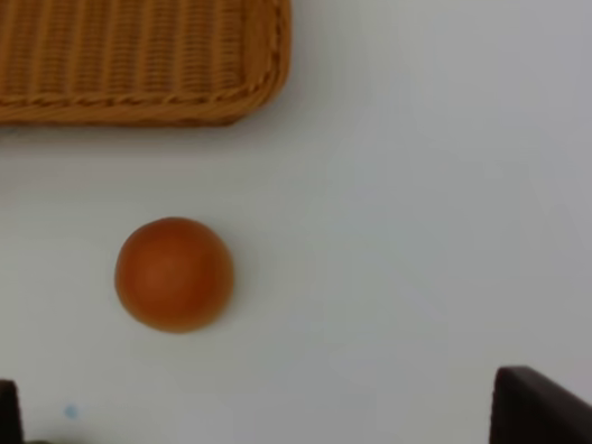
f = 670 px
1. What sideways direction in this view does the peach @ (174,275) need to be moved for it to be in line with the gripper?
Right
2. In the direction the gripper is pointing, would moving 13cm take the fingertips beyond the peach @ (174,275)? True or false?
False
